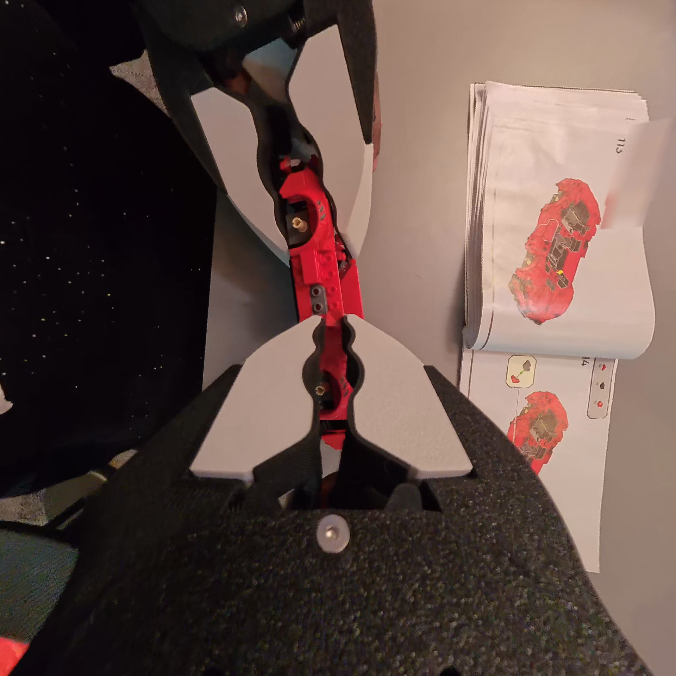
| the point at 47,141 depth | 0.150 m |
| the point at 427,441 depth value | 0.071 m |
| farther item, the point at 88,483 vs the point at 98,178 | The point at 88,483 |
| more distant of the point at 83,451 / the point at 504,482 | The point at 83,451 |
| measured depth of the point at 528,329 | 0.198 m |
